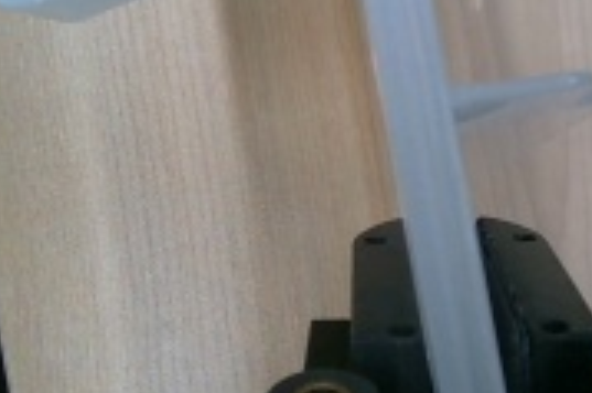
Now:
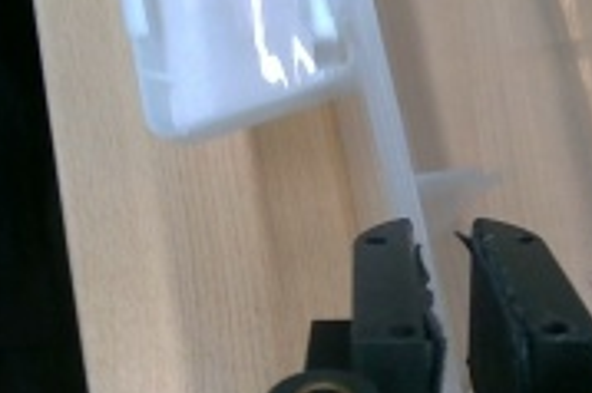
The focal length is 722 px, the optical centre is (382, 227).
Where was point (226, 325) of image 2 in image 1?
[191, 283]
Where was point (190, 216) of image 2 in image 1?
[139, 128]
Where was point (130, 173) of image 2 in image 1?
[54, 65]
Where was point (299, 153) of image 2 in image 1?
[295, 38]
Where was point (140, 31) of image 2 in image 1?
out of view
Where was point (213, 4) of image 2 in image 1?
out of view
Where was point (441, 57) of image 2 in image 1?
out of view
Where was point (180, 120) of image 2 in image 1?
out of view
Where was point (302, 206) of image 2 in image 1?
[299, 116]
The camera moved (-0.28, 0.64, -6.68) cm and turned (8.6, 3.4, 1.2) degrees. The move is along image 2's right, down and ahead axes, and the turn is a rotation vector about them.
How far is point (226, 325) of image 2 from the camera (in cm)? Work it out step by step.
Match in image 1: (191, 283)
Lens distortion: small
Without the rotation = (191, 283) rotated by (-8.6, -3.4, -1.2) degrees = (142, 401)
Parallax in x = 142 - 226 = -84 px
Pixels from centre = 142 - 382 = -240 px
Depth = (focal length * move right - pixels from centre * move ahead) / parallax = (722 * (-0.28) - (-240) * (-6.68)) / (-84) = (-202.16 - 1603.2) / (-84) = -1805.36 / (-84) = 21.5 cm
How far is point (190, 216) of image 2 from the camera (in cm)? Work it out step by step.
Match in image 1: (139, 128)
Lens distortion: small
Without the rotation = (139, 128) rotated by (-8.6, -3.4, -1.2) degrees = (92, 242)
Parallax in x = 92 - 190 = -98 px
Pixels from centre = 92 - 382 = -290 px
Depth = (focal length * move right - pixels from centre * move ahead) / parallax = (722 * (-0.28) - (-290) * (-6.68)) / (-98) = (-202.16 - 1937.2) / (-98) = -2139.36 / (-98) = 21.8 cm
